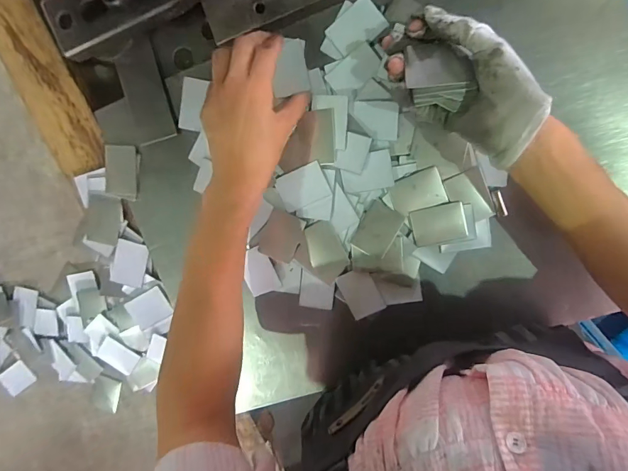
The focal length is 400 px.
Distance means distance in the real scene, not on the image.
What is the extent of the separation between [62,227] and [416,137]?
429 millimetres

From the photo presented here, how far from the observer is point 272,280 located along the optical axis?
1.327 feet

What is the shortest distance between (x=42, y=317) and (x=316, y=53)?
1.502 feet

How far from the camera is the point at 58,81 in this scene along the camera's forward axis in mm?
425

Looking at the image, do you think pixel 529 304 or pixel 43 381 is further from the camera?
pixel 43 381

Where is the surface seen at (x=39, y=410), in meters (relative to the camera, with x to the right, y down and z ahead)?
(-0.357, 0.229, 0.555)

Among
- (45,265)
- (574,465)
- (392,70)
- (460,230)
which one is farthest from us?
(45,265)

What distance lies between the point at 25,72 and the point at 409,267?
1.415 ft

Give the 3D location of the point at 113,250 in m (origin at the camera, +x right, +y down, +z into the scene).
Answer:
(-0.208, 0.016, 0.438)

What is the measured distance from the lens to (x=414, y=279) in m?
0.381

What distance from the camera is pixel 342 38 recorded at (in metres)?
0.355

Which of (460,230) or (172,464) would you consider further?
(460,230)

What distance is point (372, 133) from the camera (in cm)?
35.7

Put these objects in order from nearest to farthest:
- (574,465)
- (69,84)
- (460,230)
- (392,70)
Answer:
1. (574,465)
2. (392,70)
3. (460,230)
4. (69,84)

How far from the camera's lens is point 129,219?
1.424ft

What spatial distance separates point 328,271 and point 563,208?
21.0 centimetres

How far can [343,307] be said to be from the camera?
0.397m

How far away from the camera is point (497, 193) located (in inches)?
13.89

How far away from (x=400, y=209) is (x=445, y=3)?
185mm

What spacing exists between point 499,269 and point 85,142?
1.432 ft

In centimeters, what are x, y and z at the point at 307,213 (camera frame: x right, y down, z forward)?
(-0.5, -2.1, 38.1)

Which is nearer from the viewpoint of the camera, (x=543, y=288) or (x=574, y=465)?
(x=574, y=465)

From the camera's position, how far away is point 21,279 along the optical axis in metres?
0.526
